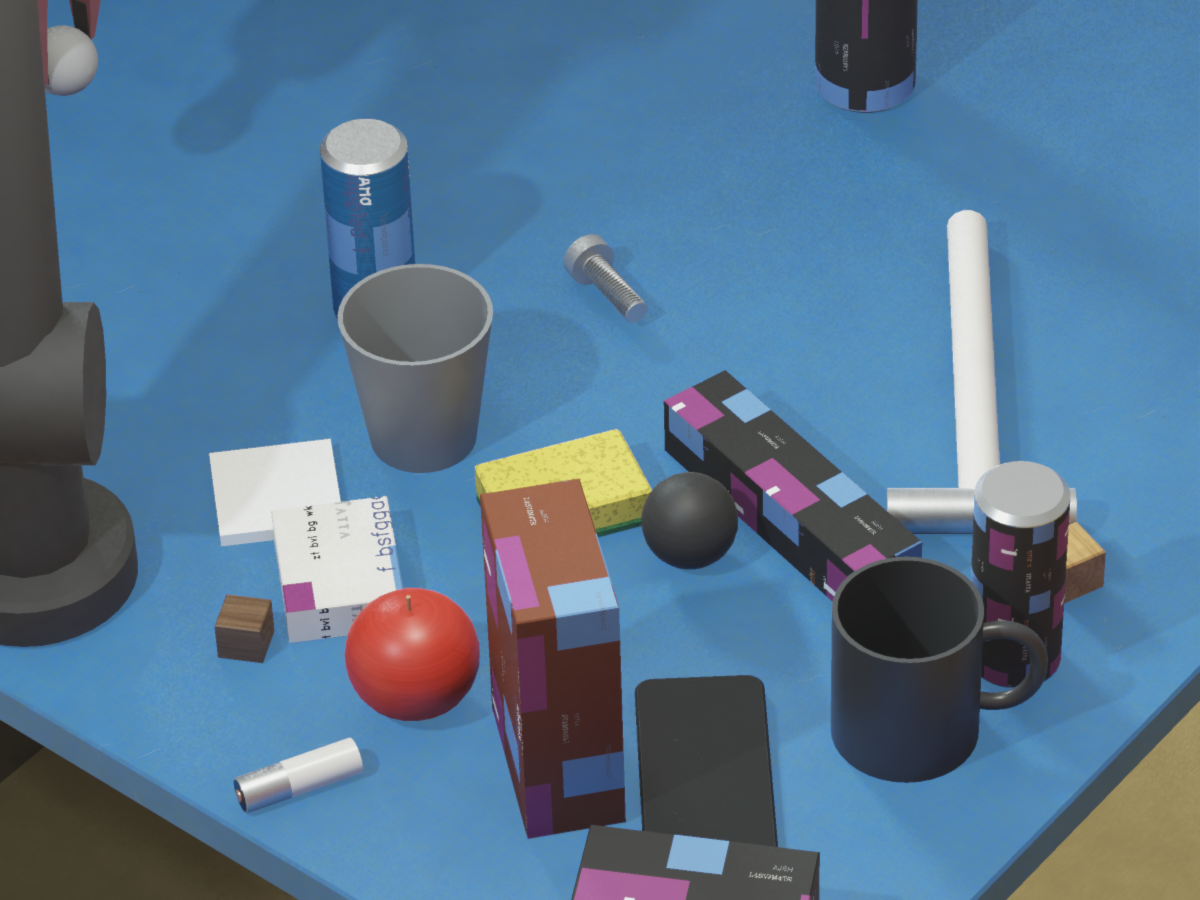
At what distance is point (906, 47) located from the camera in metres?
3.00

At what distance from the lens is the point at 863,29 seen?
2.98 metres

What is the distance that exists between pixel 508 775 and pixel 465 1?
72.3 centimetres

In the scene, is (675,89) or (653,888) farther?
(675,89)

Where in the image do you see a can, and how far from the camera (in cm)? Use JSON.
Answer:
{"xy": [365, 202], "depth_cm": 280.0}

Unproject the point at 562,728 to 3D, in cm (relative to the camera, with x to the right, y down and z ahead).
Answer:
(-2.0, 15.0, 250.3)

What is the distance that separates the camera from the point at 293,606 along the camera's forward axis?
8.729 feet

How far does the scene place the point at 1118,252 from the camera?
114.79 inches

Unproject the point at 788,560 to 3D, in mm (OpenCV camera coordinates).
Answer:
(110, 65, 2713)

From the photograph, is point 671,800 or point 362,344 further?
point 362,344

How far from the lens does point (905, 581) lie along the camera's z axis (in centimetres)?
258.8

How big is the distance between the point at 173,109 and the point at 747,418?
1.699ft

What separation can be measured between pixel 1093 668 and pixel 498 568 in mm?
376

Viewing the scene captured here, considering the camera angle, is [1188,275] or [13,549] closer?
[13,549]

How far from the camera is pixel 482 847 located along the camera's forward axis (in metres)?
2.55

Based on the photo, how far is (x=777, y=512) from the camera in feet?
8.85

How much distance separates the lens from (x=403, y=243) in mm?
2835

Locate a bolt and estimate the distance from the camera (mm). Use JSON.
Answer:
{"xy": [599, 271], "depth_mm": 2882}

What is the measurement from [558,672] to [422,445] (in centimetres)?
32.1
